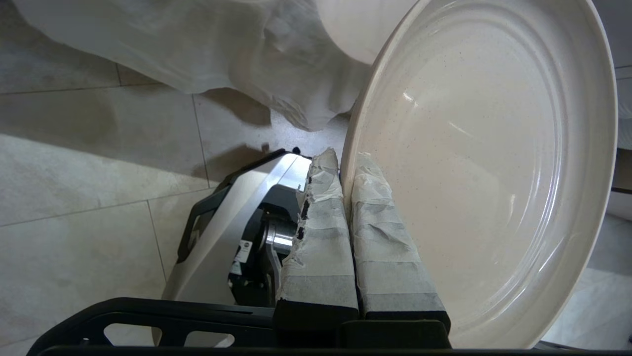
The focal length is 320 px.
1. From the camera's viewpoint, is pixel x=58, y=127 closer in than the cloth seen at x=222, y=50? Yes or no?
no
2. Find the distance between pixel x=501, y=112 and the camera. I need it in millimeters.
approximately 177 mm
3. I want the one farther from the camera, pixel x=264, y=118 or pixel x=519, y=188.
pixel x=264, y=118
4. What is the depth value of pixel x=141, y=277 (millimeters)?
approximately 979 mm
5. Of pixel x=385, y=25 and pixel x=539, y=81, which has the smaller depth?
pixel x=539, y=81
